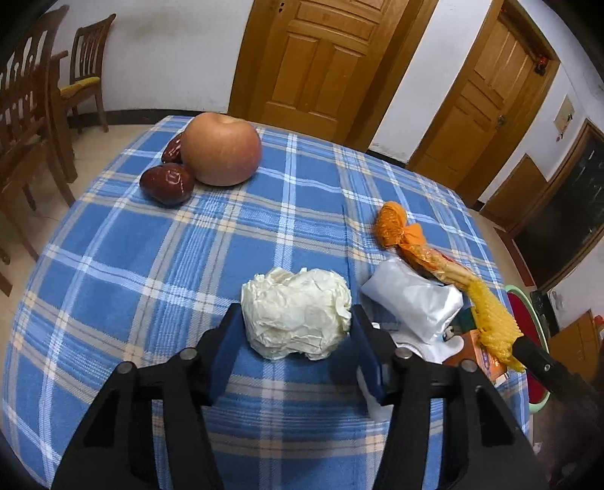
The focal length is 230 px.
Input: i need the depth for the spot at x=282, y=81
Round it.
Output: Around 50 in.
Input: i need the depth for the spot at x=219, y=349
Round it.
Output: I'd say 3 in.
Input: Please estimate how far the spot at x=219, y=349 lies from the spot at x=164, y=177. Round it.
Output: That's roughly 6 in.
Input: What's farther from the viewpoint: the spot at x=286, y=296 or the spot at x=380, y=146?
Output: The spot at x=380, y=146 is deeper.
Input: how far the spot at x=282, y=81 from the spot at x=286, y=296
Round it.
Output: It comes to 65 in.
